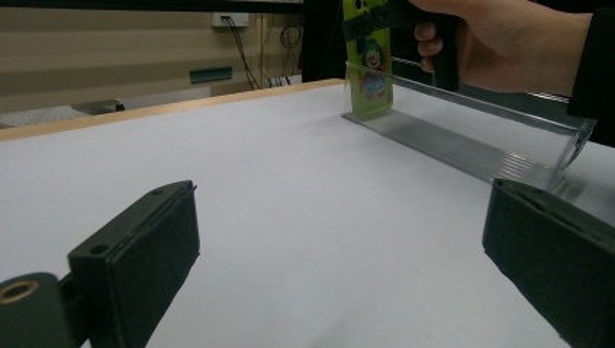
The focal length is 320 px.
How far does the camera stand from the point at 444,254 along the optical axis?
0.214 m

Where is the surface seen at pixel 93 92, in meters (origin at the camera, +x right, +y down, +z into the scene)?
(-0.844, -0.322, 1.226)

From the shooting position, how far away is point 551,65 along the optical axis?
269 millimetres

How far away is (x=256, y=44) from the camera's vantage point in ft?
5.153

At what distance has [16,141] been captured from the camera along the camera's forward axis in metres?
0.306

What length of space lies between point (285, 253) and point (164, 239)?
13.7 centimetres

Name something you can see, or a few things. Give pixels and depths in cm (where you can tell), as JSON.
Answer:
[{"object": "case", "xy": [369, 61], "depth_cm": 41.1}, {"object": "clear ribbed rack", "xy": [464, 148]}]

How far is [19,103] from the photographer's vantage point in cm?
110.2

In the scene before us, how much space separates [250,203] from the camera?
9.82 inches

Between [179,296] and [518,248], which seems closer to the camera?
[518,248]

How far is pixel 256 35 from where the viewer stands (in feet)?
5.078

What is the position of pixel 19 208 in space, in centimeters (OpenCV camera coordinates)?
(-20.7, 2.4, 22.4)

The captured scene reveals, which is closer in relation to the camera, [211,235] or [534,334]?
[534,334]

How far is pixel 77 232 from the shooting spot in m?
0.208

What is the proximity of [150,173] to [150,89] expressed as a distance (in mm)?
1265

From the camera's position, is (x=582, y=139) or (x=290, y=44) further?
(x=290, y=44)

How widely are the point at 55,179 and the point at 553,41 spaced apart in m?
0.429

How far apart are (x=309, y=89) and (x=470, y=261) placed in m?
0.403
